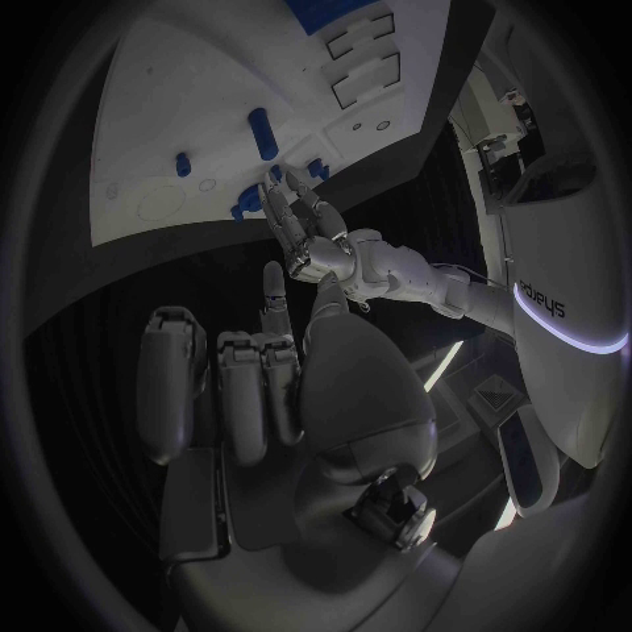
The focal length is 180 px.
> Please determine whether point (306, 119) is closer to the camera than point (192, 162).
no
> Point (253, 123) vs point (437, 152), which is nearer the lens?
point (253, 123)
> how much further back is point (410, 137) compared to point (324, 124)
roughly 8.8 cm
